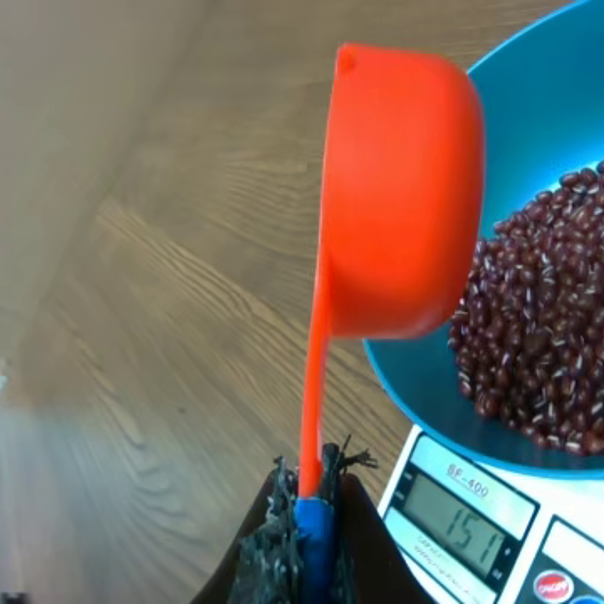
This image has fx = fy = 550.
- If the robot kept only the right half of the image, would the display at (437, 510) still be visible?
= yes
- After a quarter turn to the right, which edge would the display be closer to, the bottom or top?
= bottom
